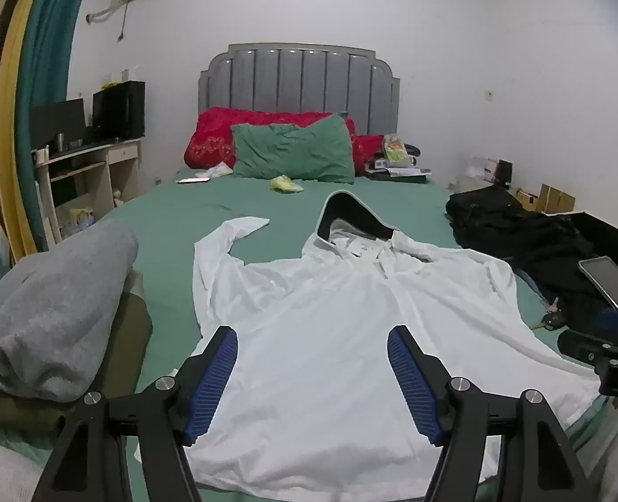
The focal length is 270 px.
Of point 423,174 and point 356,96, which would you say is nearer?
point 423,174

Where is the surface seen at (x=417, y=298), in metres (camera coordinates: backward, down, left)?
(-0.400, 0.074, -0.170)

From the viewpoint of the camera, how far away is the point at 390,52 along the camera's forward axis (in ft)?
5.091

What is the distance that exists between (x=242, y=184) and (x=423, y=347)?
1006 mm

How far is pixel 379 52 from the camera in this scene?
61.07 inches

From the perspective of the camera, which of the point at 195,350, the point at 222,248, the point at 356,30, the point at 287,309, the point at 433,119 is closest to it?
the point at 195,350

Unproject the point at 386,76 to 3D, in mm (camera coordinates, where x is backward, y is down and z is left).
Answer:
(-1626, -1265, -553)

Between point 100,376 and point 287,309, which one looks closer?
point 100,376

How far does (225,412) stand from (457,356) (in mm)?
275

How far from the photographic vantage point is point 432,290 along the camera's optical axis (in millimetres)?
417

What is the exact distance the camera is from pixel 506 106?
174.3 cm

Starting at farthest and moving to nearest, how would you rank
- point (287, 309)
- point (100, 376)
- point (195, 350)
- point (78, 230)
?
point (78, 230)
point (287, 309)
point (195, 350)
point (100, 376)

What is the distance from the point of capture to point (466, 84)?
167.6 cm

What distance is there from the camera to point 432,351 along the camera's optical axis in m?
0.299

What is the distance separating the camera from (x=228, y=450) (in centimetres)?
17.2

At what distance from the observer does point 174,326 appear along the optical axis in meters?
0.332

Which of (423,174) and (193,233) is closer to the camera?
(193,233)

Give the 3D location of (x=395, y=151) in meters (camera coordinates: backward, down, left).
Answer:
(-1.416, -0.568, -0.484)

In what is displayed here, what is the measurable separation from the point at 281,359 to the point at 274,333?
0.143 feet

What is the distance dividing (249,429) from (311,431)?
0.178ft

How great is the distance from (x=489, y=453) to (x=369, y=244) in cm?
45.1

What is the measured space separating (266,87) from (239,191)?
1.064 meters

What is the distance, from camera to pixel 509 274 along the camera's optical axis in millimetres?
465
